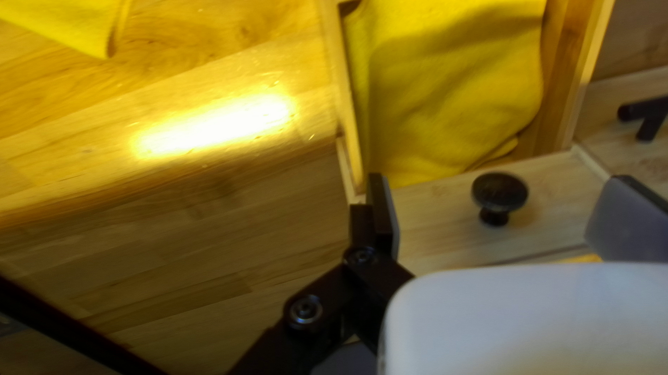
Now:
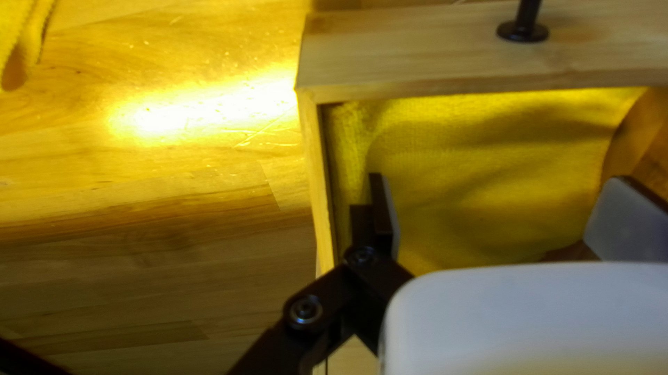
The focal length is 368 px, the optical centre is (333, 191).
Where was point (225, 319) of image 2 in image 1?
[265, 266]
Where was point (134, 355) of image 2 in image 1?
[188, 321]
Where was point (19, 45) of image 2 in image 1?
[117, 19]
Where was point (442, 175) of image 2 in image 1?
[425, 80]
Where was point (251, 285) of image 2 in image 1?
[285, 225]
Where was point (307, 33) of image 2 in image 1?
out of view
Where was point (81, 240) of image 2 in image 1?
[146, 198]
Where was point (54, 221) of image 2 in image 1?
[125, 182]
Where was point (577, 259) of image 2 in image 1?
[537, 132]
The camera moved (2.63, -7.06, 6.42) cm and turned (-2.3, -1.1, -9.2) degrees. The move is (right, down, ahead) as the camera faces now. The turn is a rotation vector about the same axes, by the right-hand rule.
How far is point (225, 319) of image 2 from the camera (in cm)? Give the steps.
Match in image 1: (265, 266)
Lens distortion: small
Without the rotation = (265, 266) rotated by (2.3, 1.1, 9.2) degrees = (263, 239)
Disparity in y = 239 − 319 = -80 px
Pixels from centre = 239 − 191 = 48 px
Depth = (focal length × move down − pixels from centre × move ahead) ÷ disparity = (368 × (-7.06) − 48 × 6.42) ÷ (-80) = (-2598.08 − 308.16) ÷ (-80) = -2906.24 ÷ (-80) = 36.3 cm
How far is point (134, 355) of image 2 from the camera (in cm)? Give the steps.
Match in image 1: (188, 321)
Lens distortion: small
Without the rotation = (188, 321) rotated by (2.3, 1.1, 9.2) degrees = (180, 280)
Disparity in y = 280 − 355 = -75 px
Pixels from centre = 280 − 191 = 89 px
Depth = (focal length × move down − pixels from centre × move ahead) ÷ disparity = (368 × (-7.06) − 89 × 6.42) ÷ (-75) = (-2598.08 − 571.38) ÷ (-75) = -3169.46 ÷ (-75) = 42.3 cm
